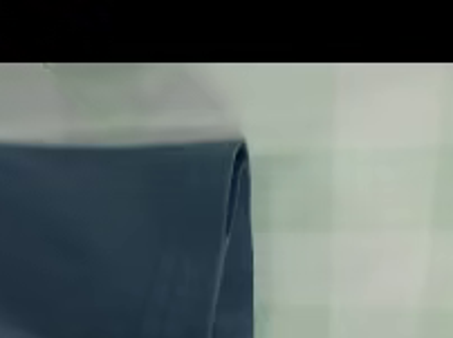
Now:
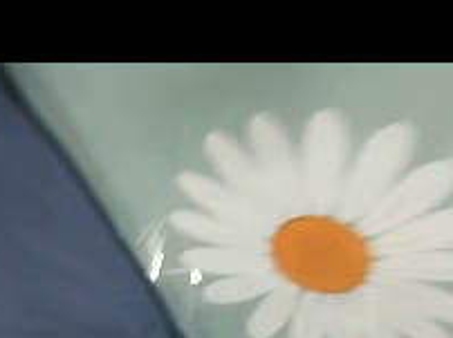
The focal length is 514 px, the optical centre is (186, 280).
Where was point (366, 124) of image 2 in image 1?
out of view
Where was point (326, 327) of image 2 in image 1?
out of view
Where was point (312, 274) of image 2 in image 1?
out of view
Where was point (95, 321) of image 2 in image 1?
out of view
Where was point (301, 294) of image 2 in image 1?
out of view
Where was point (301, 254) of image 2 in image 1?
out of view
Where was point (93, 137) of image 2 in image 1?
out of view
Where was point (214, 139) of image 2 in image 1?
out of view
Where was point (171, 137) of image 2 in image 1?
out of view
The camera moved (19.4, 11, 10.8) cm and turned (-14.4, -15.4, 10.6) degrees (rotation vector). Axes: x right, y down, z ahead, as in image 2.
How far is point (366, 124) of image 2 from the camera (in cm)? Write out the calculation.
In image 1: out of view, so can't triangulate
Depth ≈ 16.6 cm
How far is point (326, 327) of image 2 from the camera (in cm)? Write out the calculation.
In image 1: out of view, so can't triangulate
Depth ≈ 22.4 cm
